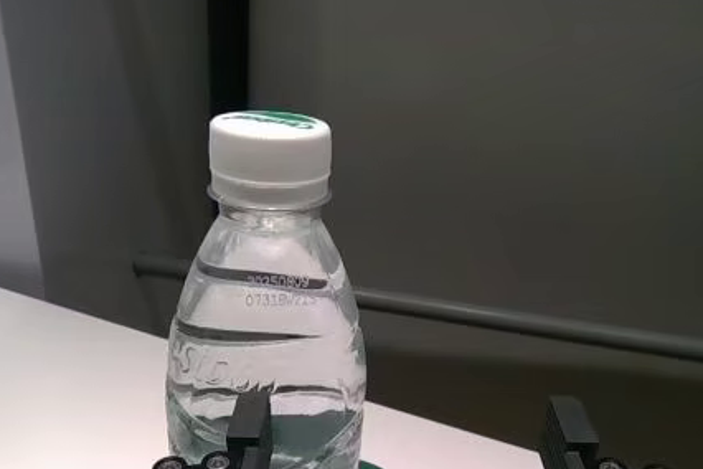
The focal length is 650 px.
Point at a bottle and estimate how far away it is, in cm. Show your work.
Location: (266, 377)
Endpoints: (169, 336), (362, 336)
Size in pixels = 362 − 169 = 193 px
True size ≈ 5.6 cm
Distance = focal length × true size ÷ size in pixels = 650 × 5.6 ÷ 193 = 18.9 cm
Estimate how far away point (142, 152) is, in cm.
68.8
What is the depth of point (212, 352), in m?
0.174
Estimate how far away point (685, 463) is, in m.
0.875
